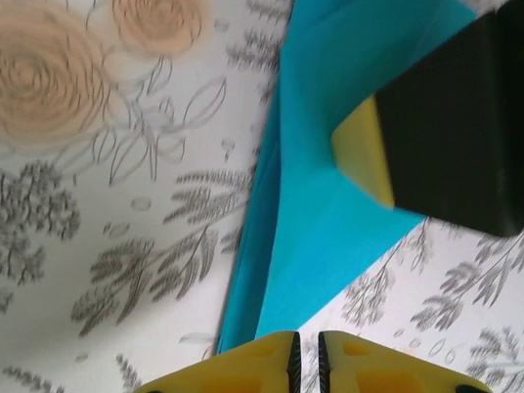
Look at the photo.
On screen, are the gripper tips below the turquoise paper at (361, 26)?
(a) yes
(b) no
(a)

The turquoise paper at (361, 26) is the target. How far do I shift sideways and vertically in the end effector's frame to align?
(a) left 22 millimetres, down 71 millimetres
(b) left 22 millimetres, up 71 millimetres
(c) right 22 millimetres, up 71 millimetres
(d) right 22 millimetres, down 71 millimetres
(c)

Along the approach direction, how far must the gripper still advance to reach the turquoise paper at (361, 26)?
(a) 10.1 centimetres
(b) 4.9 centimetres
(a)

